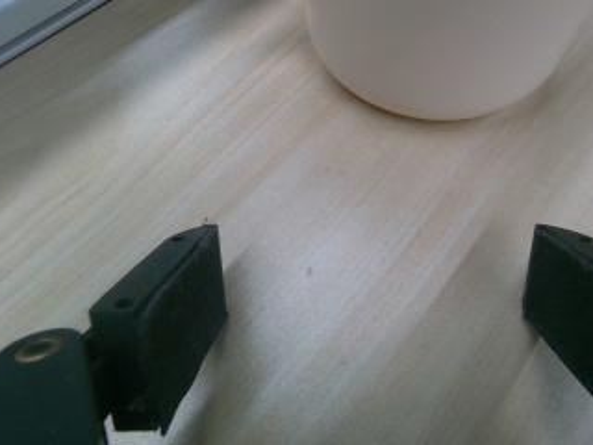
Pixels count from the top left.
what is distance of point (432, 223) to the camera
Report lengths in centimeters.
about 11.5 cm
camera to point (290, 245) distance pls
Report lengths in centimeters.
about 11.5 cm
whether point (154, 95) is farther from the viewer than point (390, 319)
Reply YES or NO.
YES
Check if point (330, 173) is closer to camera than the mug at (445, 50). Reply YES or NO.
NO
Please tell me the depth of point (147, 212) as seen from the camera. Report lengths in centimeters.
about 12.4 cm
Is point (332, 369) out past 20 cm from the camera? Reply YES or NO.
NO
